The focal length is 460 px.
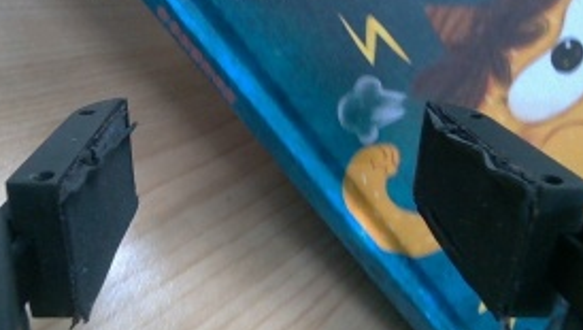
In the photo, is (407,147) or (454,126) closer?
(454,126)

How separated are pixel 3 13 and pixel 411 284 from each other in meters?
0.161

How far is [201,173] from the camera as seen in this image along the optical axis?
0.503ft

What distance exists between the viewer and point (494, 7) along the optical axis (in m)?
0.133

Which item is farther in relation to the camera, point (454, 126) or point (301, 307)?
point (301, 307)

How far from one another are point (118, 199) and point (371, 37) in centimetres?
9.4

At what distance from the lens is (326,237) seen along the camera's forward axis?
0.166 m

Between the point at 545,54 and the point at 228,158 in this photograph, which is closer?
the point at 545,54

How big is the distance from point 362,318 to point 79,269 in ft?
0.355

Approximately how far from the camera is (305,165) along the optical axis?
0.142 m

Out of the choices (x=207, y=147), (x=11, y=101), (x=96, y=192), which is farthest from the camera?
(x=207, y=147)

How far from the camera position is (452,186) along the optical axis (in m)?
0.090

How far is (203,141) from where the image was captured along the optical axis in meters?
0.161

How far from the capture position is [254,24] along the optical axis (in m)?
0.147

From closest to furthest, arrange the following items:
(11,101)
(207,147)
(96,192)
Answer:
(96,192), (11,101), (207,147)

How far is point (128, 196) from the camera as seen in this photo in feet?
0.293

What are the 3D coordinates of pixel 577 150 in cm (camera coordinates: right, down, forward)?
(8.1, -0.5, 13.9)

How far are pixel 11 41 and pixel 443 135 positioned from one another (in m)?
0.136

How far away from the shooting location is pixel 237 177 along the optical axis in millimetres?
160

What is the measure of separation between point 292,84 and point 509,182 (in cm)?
8.6

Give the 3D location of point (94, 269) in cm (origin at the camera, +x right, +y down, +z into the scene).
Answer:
(-3.2, 1.7, 7.4)

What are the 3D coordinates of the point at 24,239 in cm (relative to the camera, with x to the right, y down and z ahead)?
(-3.8, 1.1, 6.3)
